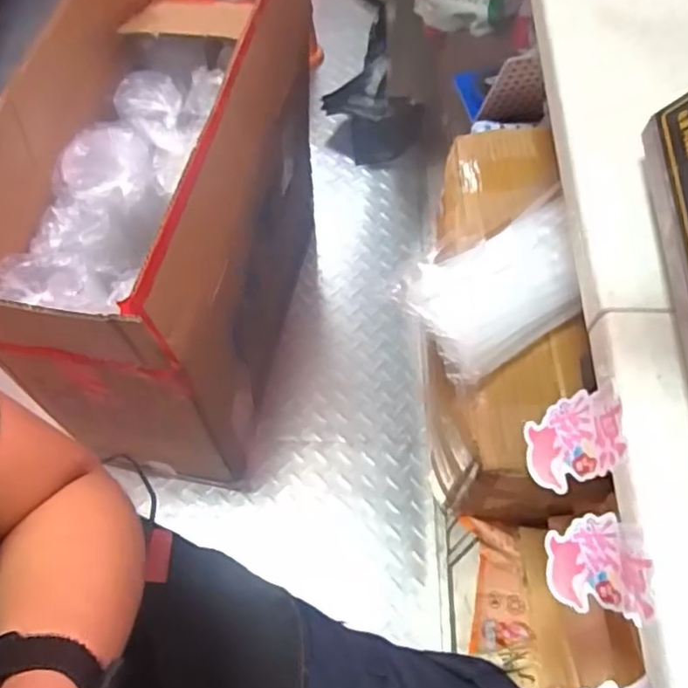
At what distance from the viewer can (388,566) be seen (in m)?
1.038

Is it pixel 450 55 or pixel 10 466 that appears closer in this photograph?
pixel 10 466

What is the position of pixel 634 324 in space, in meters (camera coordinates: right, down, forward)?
(0.159, -0.010, 0.363)

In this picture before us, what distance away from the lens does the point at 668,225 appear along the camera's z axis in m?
0.359

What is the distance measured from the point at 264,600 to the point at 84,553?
0.255m

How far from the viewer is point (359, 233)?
1.399 metres

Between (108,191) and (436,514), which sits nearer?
(108,191)

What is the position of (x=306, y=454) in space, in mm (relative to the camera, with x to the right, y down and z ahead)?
(-73, 206, 1143)

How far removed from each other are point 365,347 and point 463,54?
667 millimetres

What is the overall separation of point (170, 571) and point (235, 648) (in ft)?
0.266

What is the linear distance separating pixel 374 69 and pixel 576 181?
4.083ft

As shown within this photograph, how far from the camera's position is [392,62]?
4.949ft

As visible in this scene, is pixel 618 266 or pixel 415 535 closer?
pixel 618 266

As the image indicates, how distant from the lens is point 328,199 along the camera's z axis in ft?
4.789

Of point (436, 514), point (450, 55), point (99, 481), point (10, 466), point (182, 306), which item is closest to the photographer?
point (10, 466)

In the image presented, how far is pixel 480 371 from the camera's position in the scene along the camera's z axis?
1.590 ft

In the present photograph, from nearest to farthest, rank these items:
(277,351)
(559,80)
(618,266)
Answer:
(618,266)
(559,80)
(277,351)

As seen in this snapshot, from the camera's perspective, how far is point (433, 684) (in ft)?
1.611

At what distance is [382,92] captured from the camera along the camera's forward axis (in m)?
1.521

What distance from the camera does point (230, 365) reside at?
79.5cm

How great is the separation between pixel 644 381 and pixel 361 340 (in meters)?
0.933

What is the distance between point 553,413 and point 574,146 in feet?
0.587

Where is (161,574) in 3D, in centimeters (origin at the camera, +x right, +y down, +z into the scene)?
(-14.7, 18.6, 48.3)
